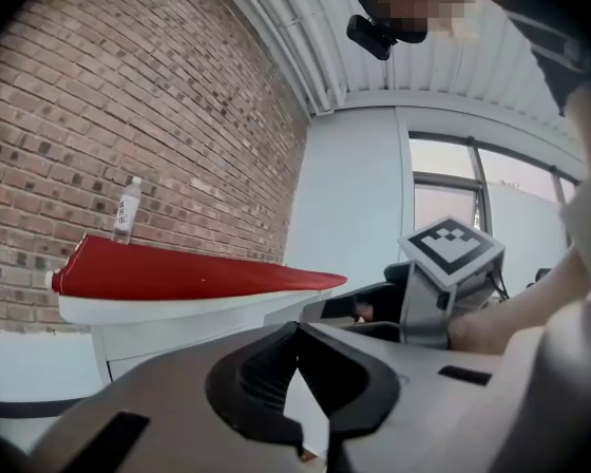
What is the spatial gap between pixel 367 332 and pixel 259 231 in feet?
3.757

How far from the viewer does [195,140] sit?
0.658 meters

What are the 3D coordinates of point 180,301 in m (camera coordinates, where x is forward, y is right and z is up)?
(0.126, -0.110, -0.061)

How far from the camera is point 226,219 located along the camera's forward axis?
90.7cm

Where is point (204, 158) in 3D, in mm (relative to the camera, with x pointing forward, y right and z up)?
(721, -470, 408)

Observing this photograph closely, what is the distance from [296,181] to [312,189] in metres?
0.204

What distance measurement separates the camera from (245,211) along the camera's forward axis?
104.3 centimetres

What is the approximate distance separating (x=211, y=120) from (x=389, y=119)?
5.963 ft

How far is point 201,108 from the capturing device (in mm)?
634

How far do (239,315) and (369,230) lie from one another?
4.208ft

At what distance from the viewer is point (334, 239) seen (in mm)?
1409

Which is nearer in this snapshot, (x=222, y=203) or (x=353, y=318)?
(x=353, y=318)

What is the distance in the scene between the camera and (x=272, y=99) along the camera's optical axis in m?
1.130

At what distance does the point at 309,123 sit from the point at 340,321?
2.298 meters

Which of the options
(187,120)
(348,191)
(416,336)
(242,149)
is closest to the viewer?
(416,336)

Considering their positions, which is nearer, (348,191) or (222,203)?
(222,203)

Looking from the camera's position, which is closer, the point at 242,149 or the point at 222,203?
the point at 222,203

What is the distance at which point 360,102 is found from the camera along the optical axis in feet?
4.971

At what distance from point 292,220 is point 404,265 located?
5.034 feet

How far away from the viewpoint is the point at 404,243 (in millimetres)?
120

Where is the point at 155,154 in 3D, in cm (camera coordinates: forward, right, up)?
(50.2, -58.2, 35.2)

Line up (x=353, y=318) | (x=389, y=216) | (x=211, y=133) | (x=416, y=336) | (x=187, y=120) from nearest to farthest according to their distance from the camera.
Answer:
(x=416, y=336)
(x=353, y=318)
(x=187, y=120)
(x=211, y=133)
(x=389, y=216)

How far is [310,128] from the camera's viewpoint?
182.9cm
